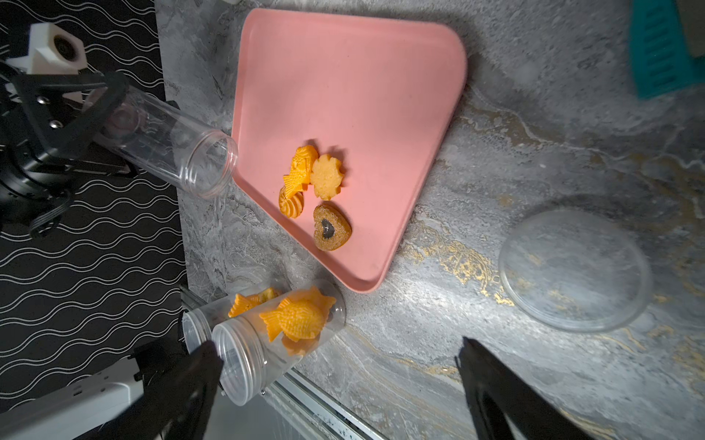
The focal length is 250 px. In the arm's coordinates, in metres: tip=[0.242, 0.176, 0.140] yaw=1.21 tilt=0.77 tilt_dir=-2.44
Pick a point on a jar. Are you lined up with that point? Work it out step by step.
Jar: at (258, 359)
Going straight down, the gripper lands at: (452, 267)
Error right in the image ≈ -0.114 m
Error up in the image ≈ -0.071 m
Image right, in the arm's axes = (cos(yaw), sin(yaw)) = (cos(1.21), sin(1.21)) = (0.353, 0.936)
Image up, in the arm's axes = (-sin(yaw), cos(yaw)) = (-0.936, 0.353)
Move = error right × image right + error up × image up = -0.114 × (0.353, 0.936) + (-0.071) × (-0.936, 0.353) = (0.026, -0.132) m
Goal = tip + move = (0.242, 0.176) + (0.026, -0.132) = (0.268, 0.044) m
Length of the move = √(0.026² + (-0.132)²) = 0.135 m
Lined up (within 0.02 m)? 0.135 ≥ 0.02, so no
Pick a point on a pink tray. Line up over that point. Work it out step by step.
Pink tray: at (353, 83)
Going straight down, the gripper lands at: (452, 267)
Error right in the image ≈ -0.095 m
Error up in the image ≈ 0.150 m
Image right, in the arm's axes = (cos(yaw), sin(yaw)) = (cos(1.21), sin(1.21)) = (0.353, 0.936)
Image up, in the arm's axes = (-sin(yaw), cos(yaw)) = (-0.936, 0.353)
Move = error right × image right + error up × image up = -0.095 × (0.353, 0.936) + 0.150 × (-0.936, 0.353) = (-0.174, -0.036) m
Goal = tip + move = (0.242, 0.176) + (-0.174, -0.036) = (0.068, 0.140) m
Length of the move = √((-0.174)² + (-0.036)²) = 0.178 m
Lined up already (within 0.02 m)? 0.178 ≥ 0.02, so no
